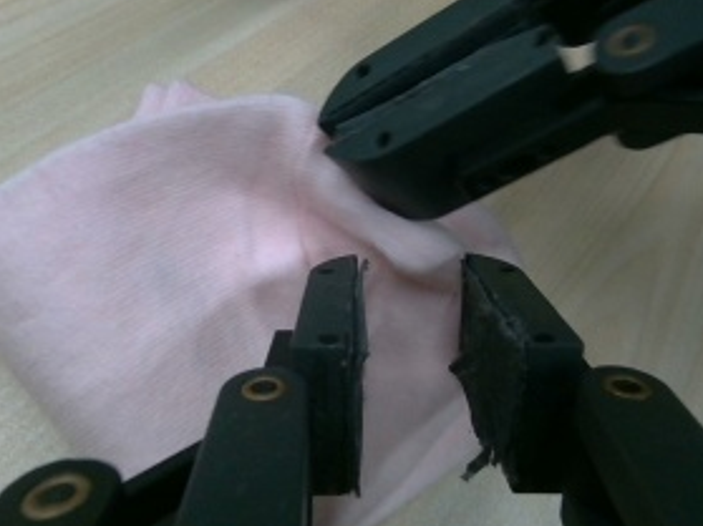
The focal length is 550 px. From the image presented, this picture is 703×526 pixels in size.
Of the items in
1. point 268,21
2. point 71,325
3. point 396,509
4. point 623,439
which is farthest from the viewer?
point 268,21

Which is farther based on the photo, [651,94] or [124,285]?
[124,285]

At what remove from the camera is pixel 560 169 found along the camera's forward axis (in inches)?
6.46

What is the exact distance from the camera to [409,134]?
0.282 feet

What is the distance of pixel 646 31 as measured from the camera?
0.069 meters

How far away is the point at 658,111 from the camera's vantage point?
0.073 metres

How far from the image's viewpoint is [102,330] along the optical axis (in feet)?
0.298

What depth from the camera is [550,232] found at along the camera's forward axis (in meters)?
0.154

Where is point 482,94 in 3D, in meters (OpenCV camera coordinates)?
(0.019, -0.025, 0.080)

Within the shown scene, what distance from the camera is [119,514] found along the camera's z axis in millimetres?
58

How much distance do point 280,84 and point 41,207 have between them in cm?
7.5

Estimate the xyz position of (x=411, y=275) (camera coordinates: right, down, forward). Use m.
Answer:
(0.011, 0.002, 0.096)

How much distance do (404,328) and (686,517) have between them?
5.8cm

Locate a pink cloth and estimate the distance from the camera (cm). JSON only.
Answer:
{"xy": [147, 263], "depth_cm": 9.5}

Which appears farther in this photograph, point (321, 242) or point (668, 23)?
point (321, 242)

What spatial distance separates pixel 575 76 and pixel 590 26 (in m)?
0.019

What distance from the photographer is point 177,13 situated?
146mm

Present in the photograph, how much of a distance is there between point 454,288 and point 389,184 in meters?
0.023
